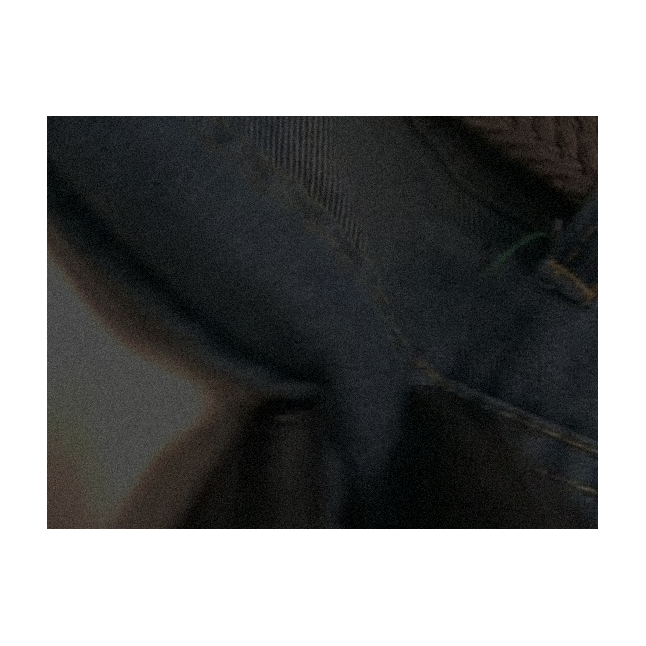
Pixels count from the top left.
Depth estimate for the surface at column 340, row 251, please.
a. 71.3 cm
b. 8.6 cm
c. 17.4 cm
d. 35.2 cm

b

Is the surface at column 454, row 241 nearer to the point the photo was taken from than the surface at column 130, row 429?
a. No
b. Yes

a

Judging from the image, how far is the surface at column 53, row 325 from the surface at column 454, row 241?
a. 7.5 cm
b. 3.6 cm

a

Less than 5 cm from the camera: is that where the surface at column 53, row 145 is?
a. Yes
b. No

b

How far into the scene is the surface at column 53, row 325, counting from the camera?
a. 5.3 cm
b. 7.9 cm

b

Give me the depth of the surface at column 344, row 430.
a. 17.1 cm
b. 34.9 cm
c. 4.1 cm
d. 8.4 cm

d

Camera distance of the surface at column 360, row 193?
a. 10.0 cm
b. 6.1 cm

a

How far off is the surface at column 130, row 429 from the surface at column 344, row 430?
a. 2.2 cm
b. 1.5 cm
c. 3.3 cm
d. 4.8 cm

c

